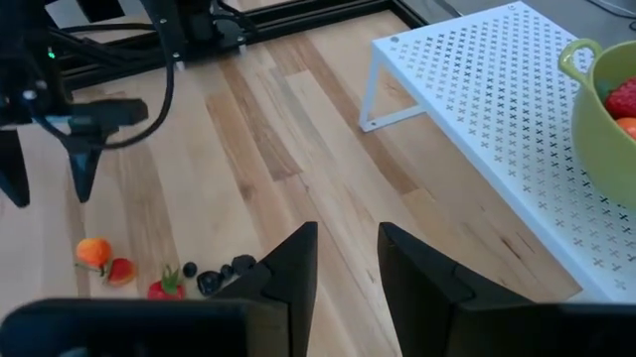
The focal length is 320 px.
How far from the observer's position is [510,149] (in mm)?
268

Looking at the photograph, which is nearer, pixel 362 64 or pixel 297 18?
pixel 362 64

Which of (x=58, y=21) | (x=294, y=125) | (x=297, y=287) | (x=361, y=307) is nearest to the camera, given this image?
(x=297, y=287)

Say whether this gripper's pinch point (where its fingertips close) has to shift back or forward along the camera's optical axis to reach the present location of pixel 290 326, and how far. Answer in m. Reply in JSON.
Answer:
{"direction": "back", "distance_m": 0.049}

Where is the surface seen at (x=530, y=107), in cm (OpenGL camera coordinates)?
(19.7, 6.7, -29.7)

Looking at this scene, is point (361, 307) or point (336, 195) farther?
point (336, 195)

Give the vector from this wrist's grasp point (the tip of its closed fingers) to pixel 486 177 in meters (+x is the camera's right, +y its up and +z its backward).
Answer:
(0.128, 0.021, -0.154)

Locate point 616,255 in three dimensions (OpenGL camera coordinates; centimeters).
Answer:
(20.3, -5.1, -21.7)

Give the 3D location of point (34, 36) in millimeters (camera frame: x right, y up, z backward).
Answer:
(-228, 116, -258)

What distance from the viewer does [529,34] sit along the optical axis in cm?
36.3

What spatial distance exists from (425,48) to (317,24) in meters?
0.313

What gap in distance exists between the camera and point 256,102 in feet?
1.594

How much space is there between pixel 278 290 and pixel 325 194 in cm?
33.8

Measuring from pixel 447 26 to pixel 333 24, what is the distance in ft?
0.954

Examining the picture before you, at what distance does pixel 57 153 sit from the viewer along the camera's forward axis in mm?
425

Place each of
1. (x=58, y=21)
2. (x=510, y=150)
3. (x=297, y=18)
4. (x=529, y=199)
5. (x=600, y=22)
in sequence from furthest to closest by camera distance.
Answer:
(x=600, y=22) → (x=58, y=21) → (x=297, y=18) → (x=510, y=150) → (x=529, y=199)

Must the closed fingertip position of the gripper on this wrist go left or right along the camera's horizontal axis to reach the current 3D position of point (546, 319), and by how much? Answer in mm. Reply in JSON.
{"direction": "right", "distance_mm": 16}

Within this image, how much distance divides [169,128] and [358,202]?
0.933 ft

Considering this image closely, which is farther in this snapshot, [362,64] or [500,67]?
[362,64]

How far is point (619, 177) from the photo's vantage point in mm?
200

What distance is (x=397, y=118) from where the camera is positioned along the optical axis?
1.541 ft

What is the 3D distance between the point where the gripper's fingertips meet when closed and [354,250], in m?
0.260

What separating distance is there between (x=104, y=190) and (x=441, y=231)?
0.410m

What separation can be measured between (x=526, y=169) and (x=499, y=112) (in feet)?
0.210

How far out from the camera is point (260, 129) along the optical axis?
0.457 metres

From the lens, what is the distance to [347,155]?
0.434 m

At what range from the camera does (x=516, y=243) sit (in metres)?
0.368
